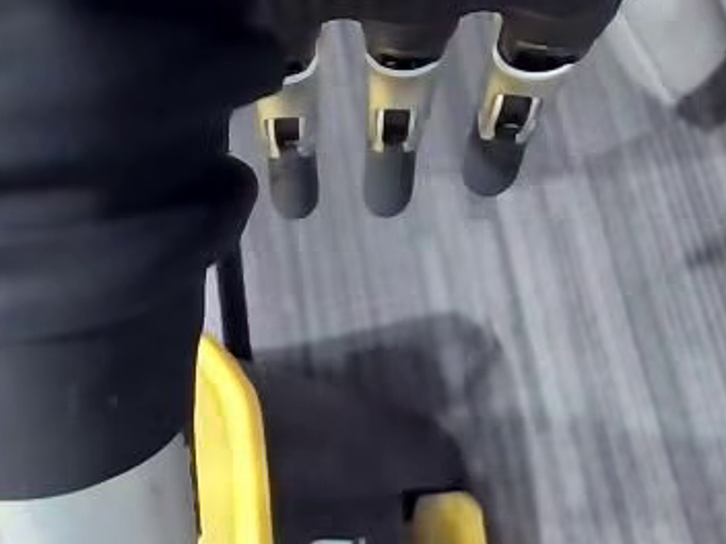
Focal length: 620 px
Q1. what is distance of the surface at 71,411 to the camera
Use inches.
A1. ~2.1 inches

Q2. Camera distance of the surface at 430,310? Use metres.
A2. ~0.712 metres

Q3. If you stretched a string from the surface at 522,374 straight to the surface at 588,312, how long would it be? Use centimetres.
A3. ~8.7 centimetres

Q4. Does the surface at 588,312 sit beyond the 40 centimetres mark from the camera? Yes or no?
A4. yes

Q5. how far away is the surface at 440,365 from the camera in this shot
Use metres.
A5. ~0.687 metres

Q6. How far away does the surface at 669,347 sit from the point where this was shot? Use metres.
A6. ~0.578 metres

